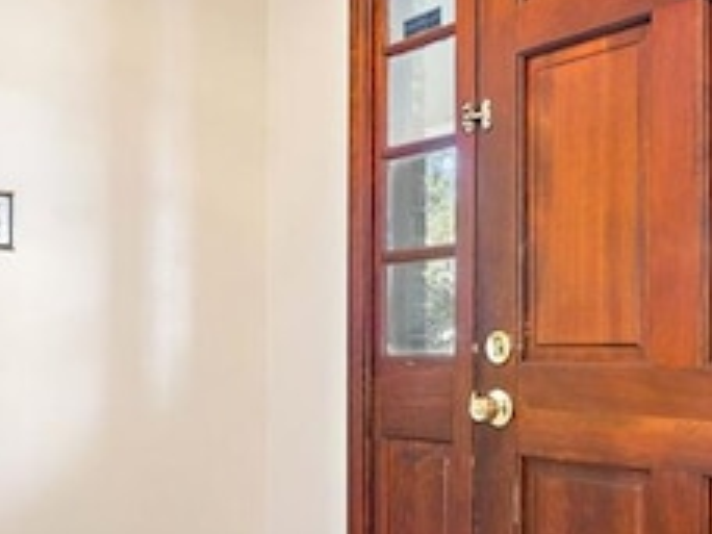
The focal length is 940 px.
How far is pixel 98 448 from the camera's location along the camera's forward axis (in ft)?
7.33

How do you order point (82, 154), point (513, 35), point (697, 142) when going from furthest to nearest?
point (82, 154) → point (513, 35) → point (697, 142)

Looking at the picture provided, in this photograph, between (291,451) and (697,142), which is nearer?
(697,142)

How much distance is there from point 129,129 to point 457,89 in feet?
2.70

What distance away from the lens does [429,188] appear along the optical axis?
83.2 inches

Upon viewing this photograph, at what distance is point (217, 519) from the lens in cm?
242

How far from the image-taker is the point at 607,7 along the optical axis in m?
1.71

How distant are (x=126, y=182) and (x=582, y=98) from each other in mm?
1133

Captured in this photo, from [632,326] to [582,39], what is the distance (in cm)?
55

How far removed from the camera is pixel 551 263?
5.87ft

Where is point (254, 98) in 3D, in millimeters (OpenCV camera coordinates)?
(-260, -442, 2563)

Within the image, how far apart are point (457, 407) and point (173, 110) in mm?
1055

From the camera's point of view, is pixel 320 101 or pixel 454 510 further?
pixel 320 101

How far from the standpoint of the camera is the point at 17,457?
2.10 metres

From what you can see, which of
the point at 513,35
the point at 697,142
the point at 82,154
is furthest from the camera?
the point at 82,154

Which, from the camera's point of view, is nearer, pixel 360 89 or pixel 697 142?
pixel 697 142

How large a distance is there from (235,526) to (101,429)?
18.1 inches

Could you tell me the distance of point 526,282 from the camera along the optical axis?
183 cm

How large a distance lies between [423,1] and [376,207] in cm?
48

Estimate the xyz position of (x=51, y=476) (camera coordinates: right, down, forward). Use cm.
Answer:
(-68, 48, 215)

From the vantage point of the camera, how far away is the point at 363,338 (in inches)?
87.6

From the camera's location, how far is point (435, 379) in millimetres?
2036

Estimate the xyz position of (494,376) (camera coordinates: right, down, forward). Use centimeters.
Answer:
(29, 23, 188)
